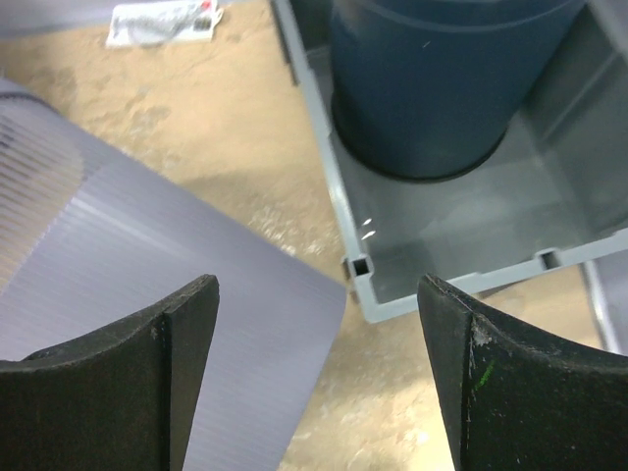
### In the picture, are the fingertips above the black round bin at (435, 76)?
No.

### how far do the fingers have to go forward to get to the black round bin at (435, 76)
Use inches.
About 8.2 in.

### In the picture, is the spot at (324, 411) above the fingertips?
No.

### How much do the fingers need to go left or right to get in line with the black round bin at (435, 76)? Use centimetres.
Best guess: 9.2 cm right.

